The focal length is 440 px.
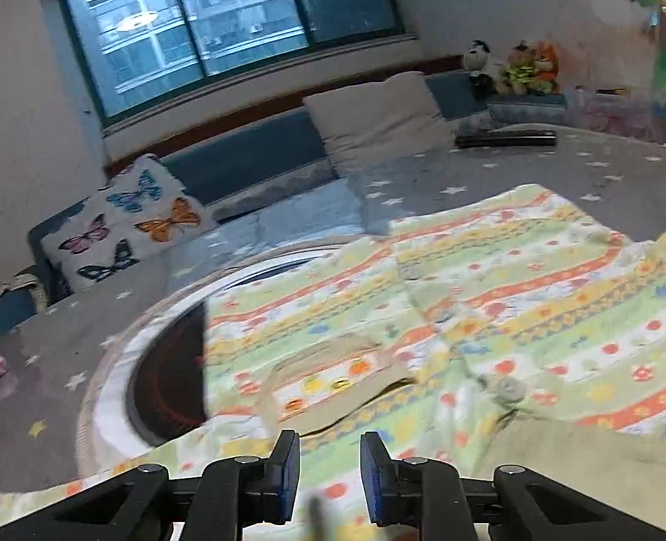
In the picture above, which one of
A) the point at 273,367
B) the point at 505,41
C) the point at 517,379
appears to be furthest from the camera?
the point at 505,41

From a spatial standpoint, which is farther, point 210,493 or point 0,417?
point 0,417

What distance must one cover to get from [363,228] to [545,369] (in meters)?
0.28

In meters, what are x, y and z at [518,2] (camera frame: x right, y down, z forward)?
(0.890, -1.347, 1.734)

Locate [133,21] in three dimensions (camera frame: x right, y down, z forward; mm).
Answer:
(-1190, -1577, 2195)

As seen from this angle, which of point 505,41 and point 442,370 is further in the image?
point 505,41

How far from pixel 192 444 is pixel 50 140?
2016 millimetres

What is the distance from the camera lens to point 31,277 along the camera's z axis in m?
1.47

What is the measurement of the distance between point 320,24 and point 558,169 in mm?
2600

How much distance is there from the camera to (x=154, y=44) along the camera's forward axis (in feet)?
7.53

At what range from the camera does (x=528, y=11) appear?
1707 mm

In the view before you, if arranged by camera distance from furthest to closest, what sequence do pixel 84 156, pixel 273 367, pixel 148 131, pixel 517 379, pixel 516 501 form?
pixel 148 131 → pixel 84 156 → pixel 273 367 → pixel 517 379 → pixel 516 501

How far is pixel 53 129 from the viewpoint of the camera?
165.0 cm

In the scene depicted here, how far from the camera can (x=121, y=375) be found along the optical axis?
1.055ft

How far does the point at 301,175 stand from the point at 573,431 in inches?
72.89

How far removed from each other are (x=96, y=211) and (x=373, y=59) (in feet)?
6.35

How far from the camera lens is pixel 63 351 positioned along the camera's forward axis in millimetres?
396

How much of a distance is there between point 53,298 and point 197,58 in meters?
1.70

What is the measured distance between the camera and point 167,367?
1.027ft

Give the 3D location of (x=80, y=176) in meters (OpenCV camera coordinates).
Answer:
(-1.149, -0.471, 1.768)

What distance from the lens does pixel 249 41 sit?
2477 millimetres

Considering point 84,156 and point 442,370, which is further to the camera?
point 84,156

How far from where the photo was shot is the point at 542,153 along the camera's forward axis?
0.55 m
